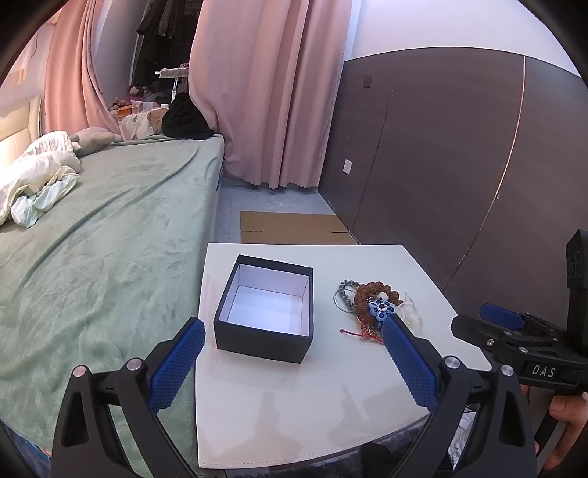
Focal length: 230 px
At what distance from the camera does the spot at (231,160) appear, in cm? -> about 161cm
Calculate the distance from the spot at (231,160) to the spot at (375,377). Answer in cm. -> about 173cm
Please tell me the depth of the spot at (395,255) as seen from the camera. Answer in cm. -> about 48cm
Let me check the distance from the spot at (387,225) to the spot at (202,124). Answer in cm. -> about 129cm
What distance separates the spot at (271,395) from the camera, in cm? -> about 21cm
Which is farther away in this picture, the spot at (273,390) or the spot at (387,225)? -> the spot at (387,225)
